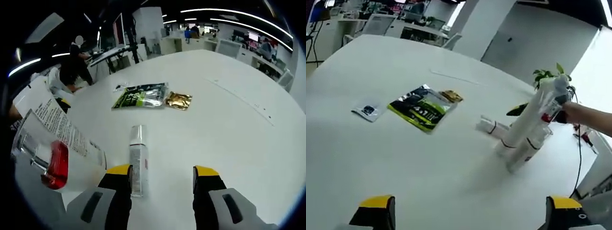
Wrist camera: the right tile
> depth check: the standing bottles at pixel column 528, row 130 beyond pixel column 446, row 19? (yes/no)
No.
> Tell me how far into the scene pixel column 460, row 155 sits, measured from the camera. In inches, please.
The depth is 10.4 inches.
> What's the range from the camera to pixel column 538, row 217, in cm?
Estimated at 19.7 centimeters.
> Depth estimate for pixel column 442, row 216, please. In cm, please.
Around 15.8 centimeters.
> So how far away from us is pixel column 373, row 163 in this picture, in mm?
About 179 millimeters.
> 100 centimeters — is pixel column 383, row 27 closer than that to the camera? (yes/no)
No.
